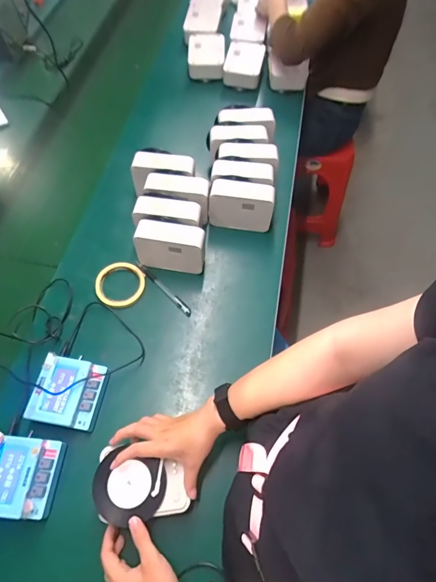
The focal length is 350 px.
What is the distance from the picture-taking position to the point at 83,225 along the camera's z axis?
0.728 m

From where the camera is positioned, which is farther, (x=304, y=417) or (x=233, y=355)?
(x=233, y=355)

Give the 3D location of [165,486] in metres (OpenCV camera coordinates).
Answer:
(-0.074, 0.276, 0.499)

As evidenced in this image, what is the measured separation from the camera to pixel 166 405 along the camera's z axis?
595 millimetres

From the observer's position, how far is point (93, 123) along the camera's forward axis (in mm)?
871

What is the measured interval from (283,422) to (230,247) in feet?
1.367

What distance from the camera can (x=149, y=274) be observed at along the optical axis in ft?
2.299

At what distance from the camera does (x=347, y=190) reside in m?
1.517

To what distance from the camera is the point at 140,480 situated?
50.1 centimetres

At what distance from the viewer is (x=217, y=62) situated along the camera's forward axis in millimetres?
925

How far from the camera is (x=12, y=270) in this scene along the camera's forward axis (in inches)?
28.20

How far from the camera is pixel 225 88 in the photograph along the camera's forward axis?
0.973m

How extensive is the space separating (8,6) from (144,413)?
3.847 ft

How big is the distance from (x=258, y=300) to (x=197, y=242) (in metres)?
0.176

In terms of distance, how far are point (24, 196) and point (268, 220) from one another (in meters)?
0.517

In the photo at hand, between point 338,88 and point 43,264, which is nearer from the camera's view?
point 43,264

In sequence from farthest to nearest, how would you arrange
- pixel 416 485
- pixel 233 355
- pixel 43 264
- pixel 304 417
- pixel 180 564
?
pixel 43 264 > pixel 233 355 > pixel 180 564 > pixel 304 417 > pixel 416 485

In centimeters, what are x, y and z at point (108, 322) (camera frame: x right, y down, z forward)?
(-20.2, 5.8, 65.3)

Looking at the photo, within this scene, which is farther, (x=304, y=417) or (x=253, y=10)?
(x=253, y=10)

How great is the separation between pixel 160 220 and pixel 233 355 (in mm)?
280

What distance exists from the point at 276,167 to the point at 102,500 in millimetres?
647

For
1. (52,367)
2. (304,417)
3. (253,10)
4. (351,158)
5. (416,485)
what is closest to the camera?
(416,485)

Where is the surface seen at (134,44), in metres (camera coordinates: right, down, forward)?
(-0.246, -0.726, 1.043)
